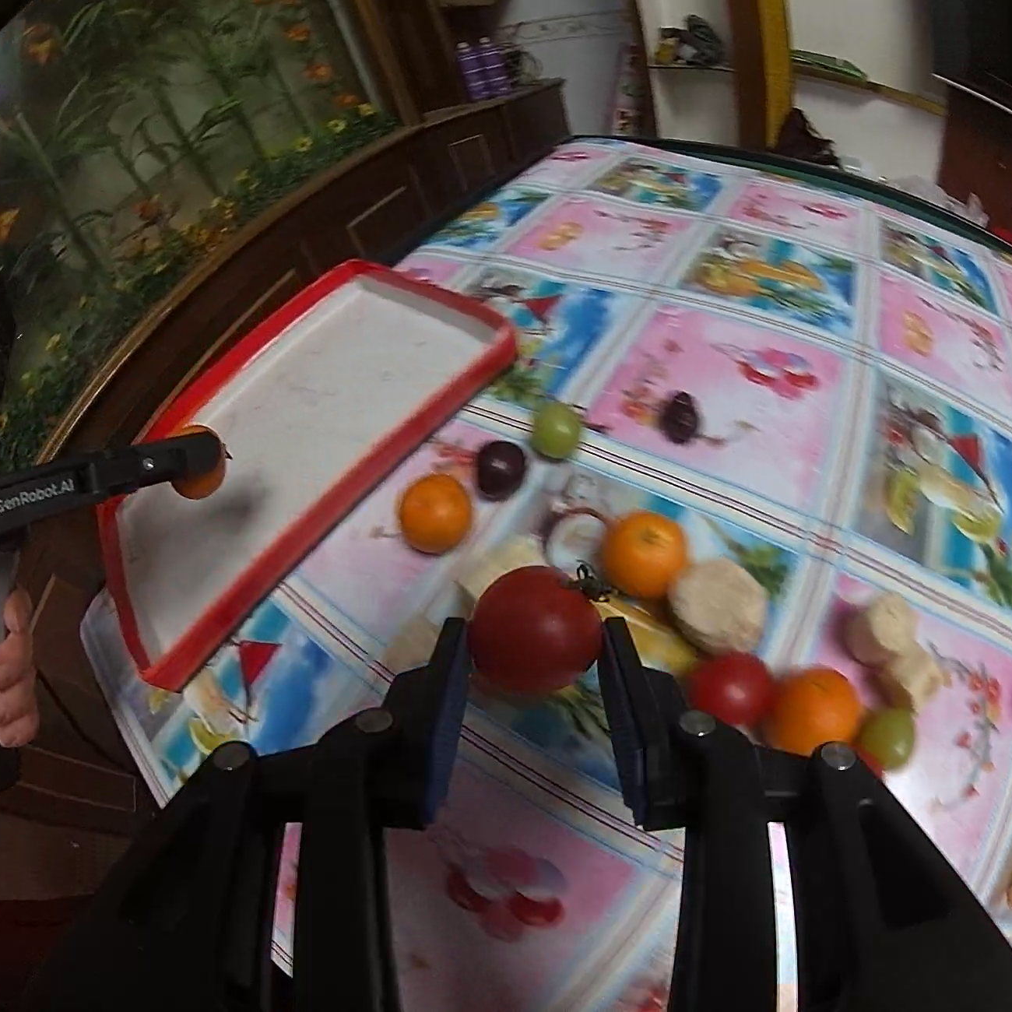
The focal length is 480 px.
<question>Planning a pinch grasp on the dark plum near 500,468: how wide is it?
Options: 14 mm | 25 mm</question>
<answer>25 mm</answer>
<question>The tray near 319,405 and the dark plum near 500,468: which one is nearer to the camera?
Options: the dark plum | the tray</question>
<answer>the dark plum</answer>
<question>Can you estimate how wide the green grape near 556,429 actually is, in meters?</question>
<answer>0.025 m</answer>
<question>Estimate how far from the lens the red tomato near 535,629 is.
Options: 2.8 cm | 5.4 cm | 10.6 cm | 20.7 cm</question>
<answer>10.6 cm</answer>
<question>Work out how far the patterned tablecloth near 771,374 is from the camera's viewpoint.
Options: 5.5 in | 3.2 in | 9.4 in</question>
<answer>9.4 in</answer>
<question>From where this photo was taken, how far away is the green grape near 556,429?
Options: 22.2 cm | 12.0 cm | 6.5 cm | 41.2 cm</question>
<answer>22.2 cm</answer>
